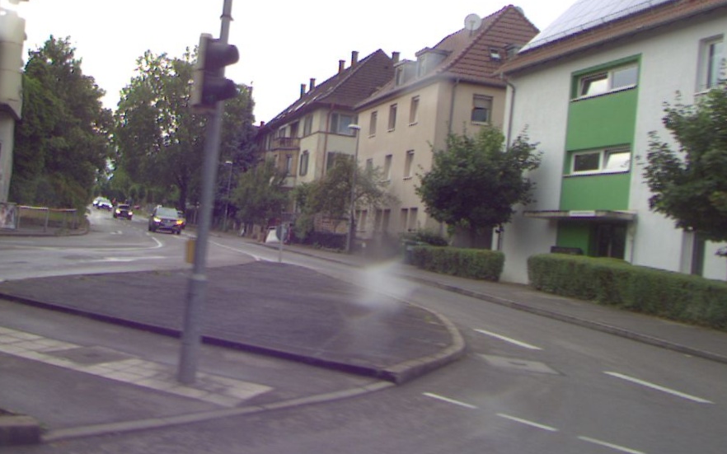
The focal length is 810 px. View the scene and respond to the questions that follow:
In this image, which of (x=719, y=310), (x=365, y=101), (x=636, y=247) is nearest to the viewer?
(x=719, y=310)

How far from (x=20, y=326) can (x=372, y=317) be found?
5751 mm

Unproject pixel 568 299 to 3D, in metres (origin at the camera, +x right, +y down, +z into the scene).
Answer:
(5.52, 1.91, 23.81)

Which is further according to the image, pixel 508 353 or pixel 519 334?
pixel 519 334

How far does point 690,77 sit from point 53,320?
74.5ft

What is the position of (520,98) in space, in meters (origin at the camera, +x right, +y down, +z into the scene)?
(6.27, -5.09, 34.88)

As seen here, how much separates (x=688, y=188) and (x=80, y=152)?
32.8m

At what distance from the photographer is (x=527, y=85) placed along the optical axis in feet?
113

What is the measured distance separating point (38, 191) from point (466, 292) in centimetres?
2593

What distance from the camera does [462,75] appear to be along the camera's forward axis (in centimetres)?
4253

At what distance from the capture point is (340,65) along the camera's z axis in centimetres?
7153

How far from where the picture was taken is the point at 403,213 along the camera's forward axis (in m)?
45.4

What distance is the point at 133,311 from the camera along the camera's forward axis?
9.61 meters

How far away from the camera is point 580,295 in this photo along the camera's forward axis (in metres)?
24.0

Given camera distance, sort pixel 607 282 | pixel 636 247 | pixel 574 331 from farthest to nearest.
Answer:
1. pixel 636 247
2. pixel 607 282
3. pixel 574 331

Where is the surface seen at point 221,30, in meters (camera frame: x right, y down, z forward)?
(-1.18, -1.57, 6.63)

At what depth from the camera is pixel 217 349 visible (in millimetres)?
8343

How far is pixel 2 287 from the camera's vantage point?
995 cm

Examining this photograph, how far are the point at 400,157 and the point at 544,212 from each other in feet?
55.1

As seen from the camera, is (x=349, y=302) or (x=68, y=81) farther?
(x=68, y=81)

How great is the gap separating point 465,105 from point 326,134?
20.5 metres

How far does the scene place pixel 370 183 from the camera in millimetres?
46014

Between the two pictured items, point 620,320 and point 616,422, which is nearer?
point 616,422
